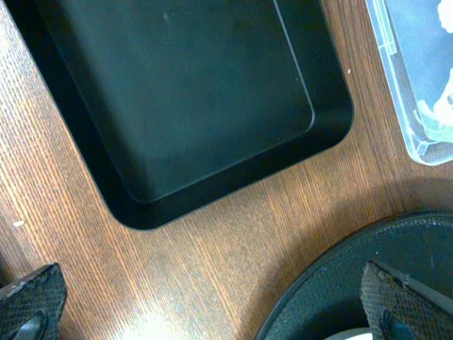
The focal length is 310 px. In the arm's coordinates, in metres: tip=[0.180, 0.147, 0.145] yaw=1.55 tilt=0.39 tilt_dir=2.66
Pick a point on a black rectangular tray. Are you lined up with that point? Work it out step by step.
Black rectangular tray: pixel (197, 86)
Where the gripper would land: (182, 193)
Offset right in the image ≈ 0.012 m
Offset up in the image ≈ 0.083 m
Image right, in the arm's axes = (cos(yaw), sin(yaw)) = (cos(1.55), sin(1.55)) = (0.021, 1.000)
Image up, in the arm's axes = (-sin(yaw), cos(yaw)) = (-1.000, 0.021)
Move = offset right · image right + offset up · image up = 0.012 · (0.021, 1.000) + 0.083 · (-1.000, 0.021) = (-0.083, 0.014) m
New position = tip + move = (0.180, 0.147) + (-0.083, 0.014) = (0.097, 0.161) m
Distance to move = √((-0.083)² + 0.014²) = 0.084 m
Lined up (within 0.02 m)? 0.084 ≥ 0.02, so no
